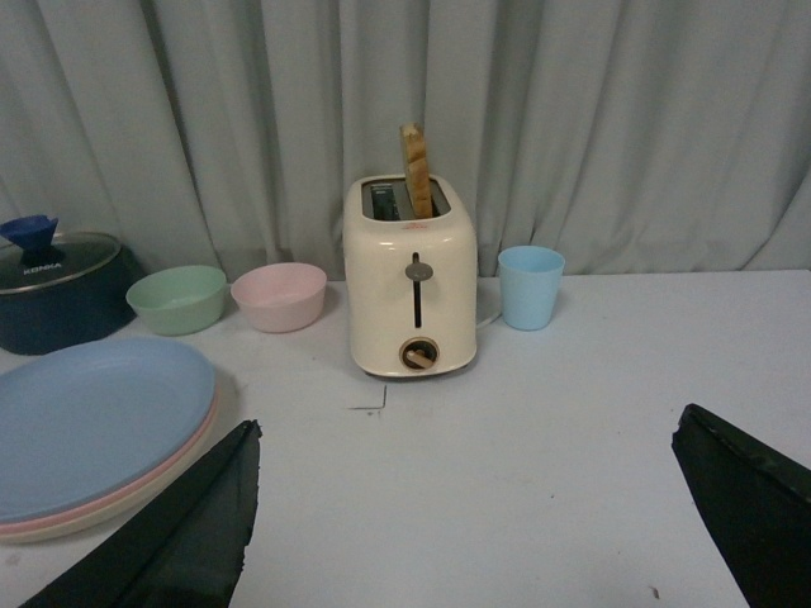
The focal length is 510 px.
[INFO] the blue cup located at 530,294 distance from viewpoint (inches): 22.7
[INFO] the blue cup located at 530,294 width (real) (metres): 0.064
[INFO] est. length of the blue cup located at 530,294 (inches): 4.1
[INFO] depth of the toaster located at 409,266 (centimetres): 44.1
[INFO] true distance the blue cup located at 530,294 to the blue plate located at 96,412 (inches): 18.4
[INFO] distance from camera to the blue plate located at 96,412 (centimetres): 48.8
